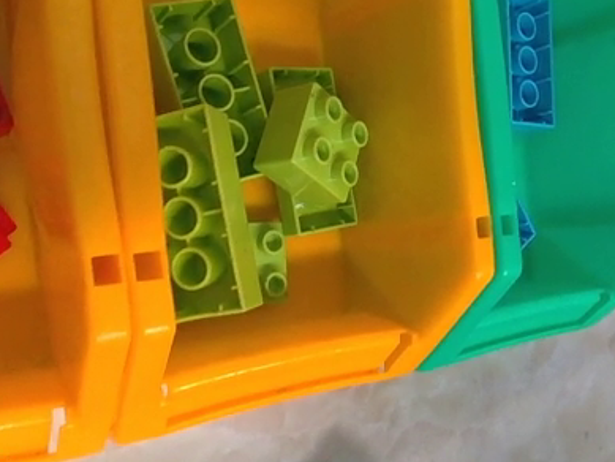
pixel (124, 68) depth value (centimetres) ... 15
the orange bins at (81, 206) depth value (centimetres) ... 14
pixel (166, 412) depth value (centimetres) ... 19
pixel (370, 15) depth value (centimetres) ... 24
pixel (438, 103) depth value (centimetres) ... 21
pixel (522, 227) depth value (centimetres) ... 30
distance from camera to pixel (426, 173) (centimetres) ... 22
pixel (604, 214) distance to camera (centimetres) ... 29
